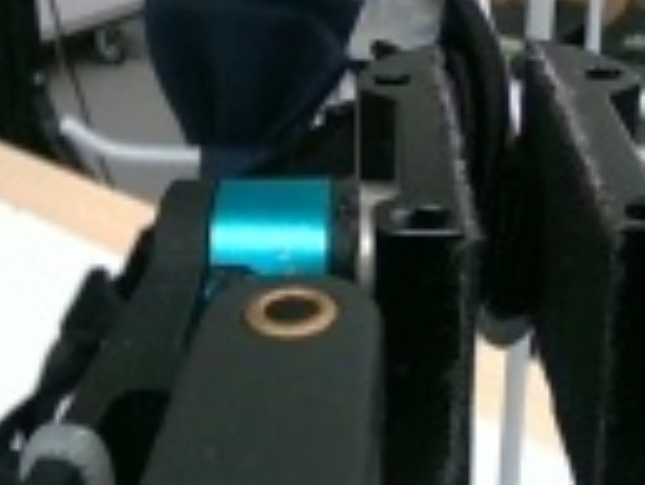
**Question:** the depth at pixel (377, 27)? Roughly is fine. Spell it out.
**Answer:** Two thousand eight hundred twelve millimetres

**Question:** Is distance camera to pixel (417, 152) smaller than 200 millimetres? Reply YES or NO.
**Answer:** YES

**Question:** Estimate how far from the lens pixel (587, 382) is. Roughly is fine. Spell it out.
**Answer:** Eighty-nine millimetres

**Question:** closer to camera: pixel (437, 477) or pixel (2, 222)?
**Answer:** Pixel (437, 477)

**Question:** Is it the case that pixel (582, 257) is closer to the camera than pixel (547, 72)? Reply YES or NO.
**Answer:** YES

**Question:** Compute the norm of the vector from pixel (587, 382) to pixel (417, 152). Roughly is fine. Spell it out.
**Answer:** Twenty-four millimetres

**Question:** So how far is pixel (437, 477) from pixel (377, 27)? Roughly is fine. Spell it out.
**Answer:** Two thousand seven hundred eighty-nine millimetres

